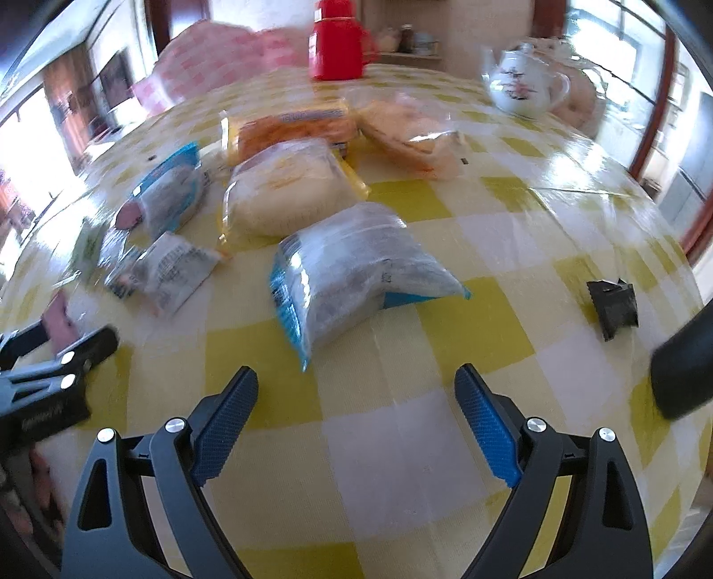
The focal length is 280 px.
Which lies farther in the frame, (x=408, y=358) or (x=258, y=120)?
(x=258, y=120)

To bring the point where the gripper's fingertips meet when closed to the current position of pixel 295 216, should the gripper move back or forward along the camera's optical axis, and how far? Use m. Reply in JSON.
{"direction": "forward", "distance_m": 0.026}

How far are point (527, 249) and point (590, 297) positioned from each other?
0.063m

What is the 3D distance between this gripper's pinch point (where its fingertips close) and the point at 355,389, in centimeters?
1.2

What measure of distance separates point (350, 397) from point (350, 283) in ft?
0.168

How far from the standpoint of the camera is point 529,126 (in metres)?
0.362

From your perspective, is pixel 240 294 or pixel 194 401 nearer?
pixel 194 401

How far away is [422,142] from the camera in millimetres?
173

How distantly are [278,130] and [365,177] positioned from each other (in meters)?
0.084

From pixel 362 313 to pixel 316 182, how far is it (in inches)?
3.25

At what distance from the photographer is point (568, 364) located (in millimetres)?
119

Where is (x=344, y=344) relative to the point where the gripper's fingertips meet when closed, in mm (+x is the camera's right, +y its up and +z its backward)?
(-8, 13, -3)

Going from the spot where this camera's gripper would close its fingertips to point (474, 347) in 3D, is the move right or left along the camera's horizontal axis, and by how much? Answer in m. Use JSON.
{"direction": "right", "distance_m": 0.058}

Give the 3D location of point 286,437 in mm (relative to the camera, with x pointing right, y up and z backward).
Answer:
(-31, -62, -105)

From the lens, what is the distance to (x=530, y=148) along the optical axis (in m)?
0.292

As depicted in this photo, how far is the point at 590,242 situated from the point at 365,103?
0.796ft

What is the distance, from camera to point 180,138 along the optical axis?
0.335 m

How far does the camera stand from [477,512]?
0.082m

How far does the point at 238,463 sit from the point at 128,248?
208 mm

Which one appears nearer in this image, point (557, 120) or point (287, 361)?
point (287, 361)

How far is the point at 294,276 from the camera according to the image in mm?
116

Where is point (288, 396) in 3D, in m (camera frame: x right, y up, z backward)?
(-0.032, -0.046, -0.116)

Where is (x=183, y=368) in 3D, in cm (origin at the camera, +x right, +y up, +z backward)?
(-9.3, -3.9, -12.2)

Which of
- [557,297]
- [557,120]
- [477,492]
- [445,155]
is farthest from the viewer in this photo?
[557,120]

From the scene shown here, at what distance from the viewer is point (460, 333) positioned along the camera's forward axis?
134mm

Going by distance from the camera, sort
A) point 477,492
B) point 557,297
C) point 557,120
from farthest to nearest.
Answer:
point 557,120, point 557,297, point 477,492

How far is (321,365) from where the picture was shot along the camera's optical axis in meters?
0.125
